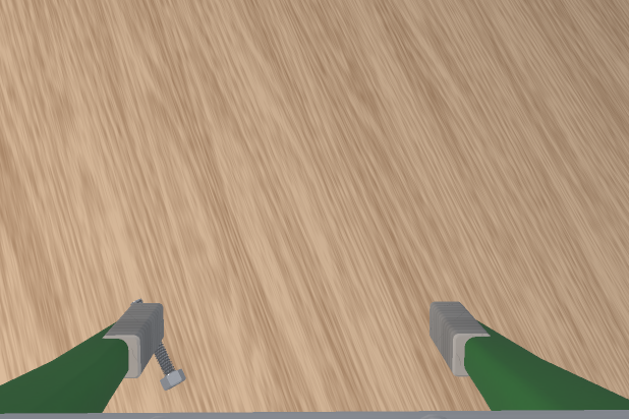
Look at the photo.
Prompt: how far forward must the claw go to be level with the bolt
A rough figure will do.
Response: Roughly 0.07 meters.

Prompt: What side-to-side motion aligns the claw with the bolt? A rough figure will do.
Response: Left by 0.05 meters.

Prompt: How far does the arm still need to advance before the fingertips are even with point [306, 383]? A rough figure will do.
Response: Roughly 0.09 meters.

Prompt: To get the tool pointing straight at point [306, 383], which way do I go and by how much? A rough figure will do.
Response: Right by 0.00 meters, down by 0.06 meters.

